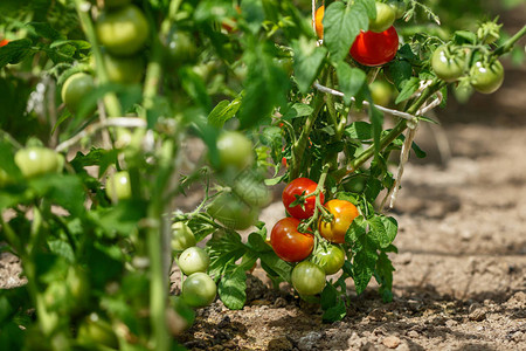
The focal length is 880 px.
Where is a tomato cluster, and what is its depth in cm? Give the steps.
Pixel: (308, 241)
Edge pixels: (310, 179), (311, 294)
Span in pixels = sqrt((311 - 310)^2 + (294 - 179)^2) = 115 px
Actual span ≈ 15.2 cm
Distance from the camera = focal length * actual span / span in pixels = 880 * 15.2 / 115 = 116.3 cm
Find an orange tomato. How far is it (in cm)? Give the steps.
Pixel: (338, 221)
Edge pixels: (329, 240), (347, 201)
Span in pixels = sqrt((347 - 329)^2 + (240 - 201)^2) = 43 px
Actual span ≈ 5.6 cm
Distance from the camera = focal length * actual span / span in pixels = 880 * 5.6 / 43 = 114.6 cm
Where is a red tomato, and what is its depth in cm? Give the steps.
Pixel: (375, 47)
Edge pixels: (351, 55), (398, 40)
Span in pixels = sqrt((398 - 351)^2 + (55 - 40)^2) = 49 px
Actual span ≈ 6.1 cm
Distance from the camera = focal length * actual span / span in pixels = 880 * 6.1 / 49 = 109.6 cm
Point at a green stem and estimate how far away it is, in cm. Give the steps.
Pixel: (396, 126)
Edge pixels: (347, 171), (443, 82)
Span in pixels = sqrt((443 - 347)^2 + (171 - 82)^2) = 131 px
Actual span ≈ 17.3 cm
Distance from the camera = focal length * actual span / span in pixels = 880 * 17.3 / 131 = 116.2 cm
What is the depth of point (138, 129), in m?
0.87
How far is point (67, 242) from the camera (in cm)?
89.6
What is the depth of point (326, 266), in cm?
116.1
